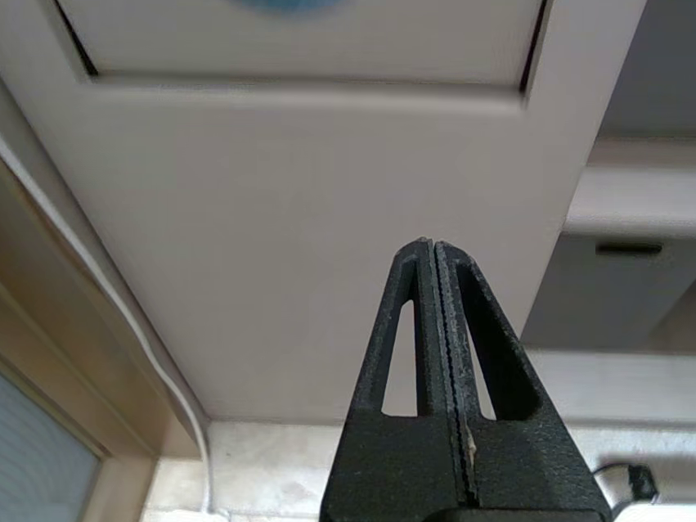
From the lens, the surface at x=560, y=102 is about 34.8 cm away.
From where the picture was taken, the surface at x=624, y=97 is about 47.0 cm away.
The estimated depth of the surface at x=33, y=392 from the camera is 52.5 cm.
The depth at the surface at x=172, y=194 is 43.6 cm.
The depth gap between the surface at x=516, y=223 and the farther surface at x=646, y=254 is 17.5 cm.
